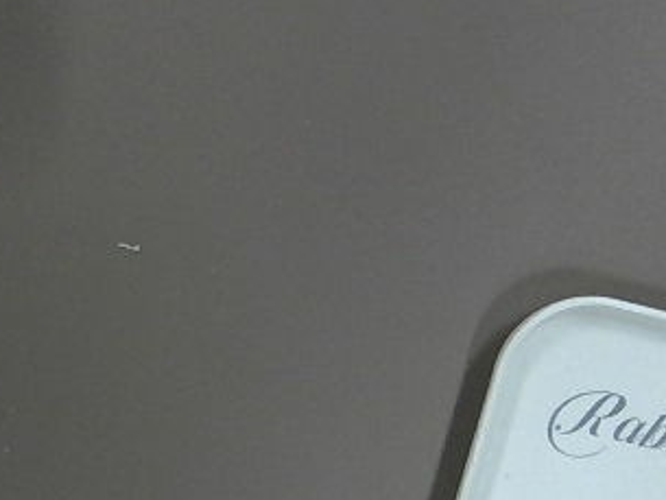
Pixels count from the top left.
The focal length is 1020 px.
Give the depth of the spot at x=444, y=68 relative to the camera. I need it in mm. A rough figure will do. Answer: 371 millimetres
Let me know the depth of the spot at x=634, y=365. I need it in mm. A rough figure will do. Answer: 390 millimetres
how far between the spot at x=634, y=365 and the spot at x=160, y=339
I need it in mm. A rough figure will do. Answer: 179 millimetres
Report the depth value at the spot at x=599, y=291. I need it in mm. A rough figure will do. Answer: 387 millimetres
